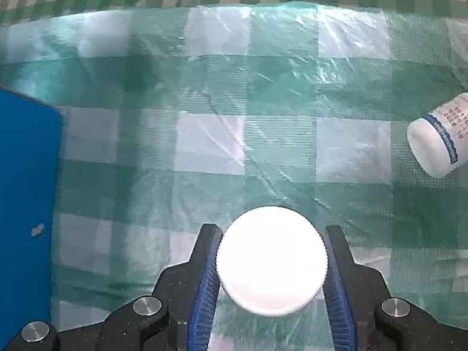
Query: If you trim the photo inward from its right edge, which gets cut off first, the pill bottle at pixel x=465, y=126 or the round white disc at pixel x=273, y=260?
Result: the pill bottle
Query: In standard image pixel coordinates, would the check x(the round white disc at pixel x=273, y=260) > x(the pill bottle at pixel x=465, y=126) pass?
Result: no
